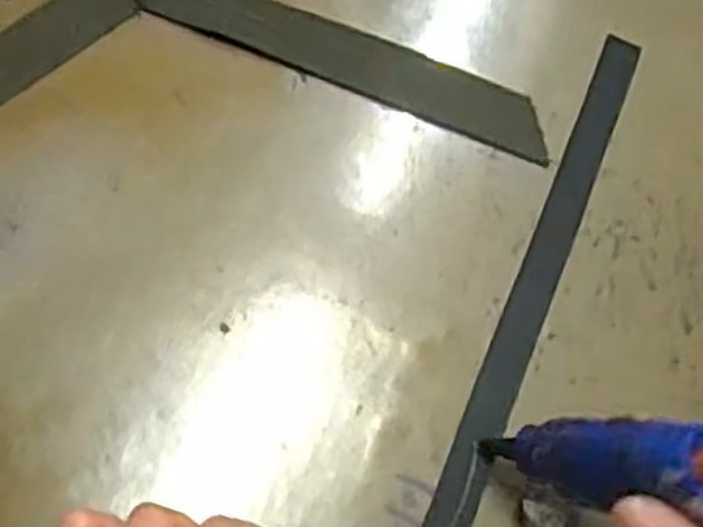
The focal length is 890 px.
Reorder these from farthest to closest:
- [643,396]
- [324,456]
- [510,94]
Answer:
[510,94] → [643,396] → [324,456]

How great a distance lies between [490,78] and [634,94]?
66mm

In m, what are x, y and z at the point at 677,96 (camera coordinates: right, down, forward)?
(0.147, -0.078, 0.442)

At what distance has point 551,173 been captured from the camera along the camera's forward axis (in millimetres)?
414

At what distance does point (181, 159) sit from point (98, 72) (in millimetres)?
60

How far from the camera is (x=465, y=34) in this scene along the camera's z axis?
43.6cm

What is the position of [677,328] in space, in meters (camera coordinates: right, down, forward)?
(0.130, 0.026, 0.397)

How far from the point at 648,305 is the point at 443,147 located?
0.106m

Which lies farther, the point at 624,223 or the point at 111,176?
the point at 624,223

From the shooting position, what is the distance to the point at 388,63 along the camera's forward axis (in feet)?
1.383

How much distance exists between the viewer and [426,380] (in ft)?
1.203

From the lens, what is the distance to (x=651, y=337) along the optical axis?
393mm

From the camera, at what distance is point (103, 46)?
1.287 feet

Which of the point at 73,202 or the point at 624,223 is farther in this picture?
the point at 624,223

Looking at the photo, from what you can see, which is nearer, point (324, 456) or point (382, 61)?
point (324, 456)

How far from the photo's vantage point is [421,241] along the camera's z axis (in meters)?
0.389

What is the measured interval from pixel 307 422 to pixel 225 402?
3.3 centimetres

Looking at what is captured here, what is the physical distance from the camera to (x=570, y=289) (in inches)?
15.54

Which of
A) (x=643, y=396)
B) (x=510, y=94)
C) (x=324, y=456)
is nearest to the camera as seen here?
(x=324, y=456)

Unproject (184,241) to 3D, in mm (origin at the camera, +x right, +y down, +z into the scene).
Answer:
(-69, -9, 360)

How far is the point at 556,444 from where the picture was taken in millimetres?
314

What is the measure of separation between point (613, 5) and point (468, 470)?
24.4cm

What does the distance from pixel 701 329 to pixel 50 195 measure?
10.82 inches
